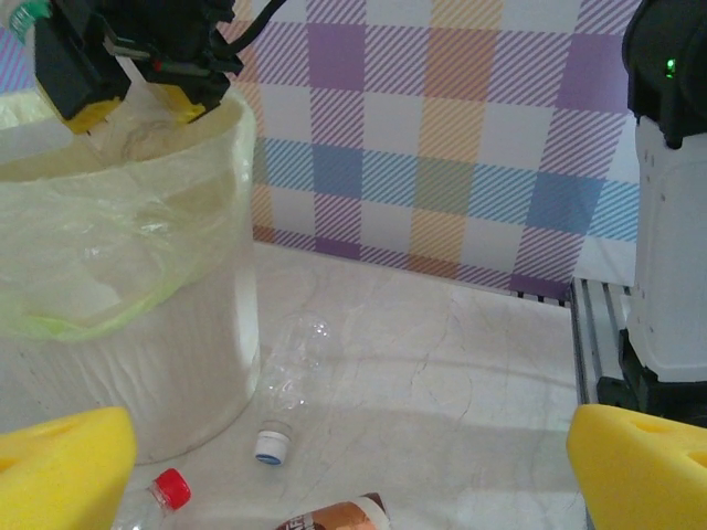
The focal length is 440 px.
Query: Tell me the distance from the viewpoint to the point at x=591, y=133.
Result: About 56.9 centimetres from the camera.
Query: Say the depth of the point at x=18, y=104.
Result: 40.1 centimetres from the camera.
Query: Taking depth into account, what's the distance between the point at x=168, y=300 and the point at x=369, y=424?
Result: Estimated: 25.3 centimetres.
